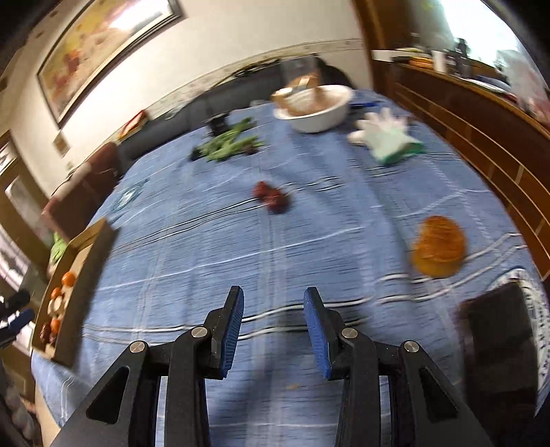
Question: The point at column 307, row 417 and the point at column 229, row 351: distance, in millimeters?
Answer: about 80 mm

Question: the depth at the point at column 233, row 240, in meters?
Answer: about 0.226 m

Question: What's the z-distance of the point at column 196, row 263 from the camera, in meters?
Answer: about 0.221 m

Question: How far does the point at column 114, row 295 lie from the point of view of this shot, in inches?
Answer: about 9.0 in

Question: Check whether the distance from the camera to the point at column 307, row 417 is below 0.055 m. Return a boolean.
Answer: false

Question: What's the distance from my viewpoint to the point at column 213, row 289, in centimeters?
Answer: about 19.0 cm

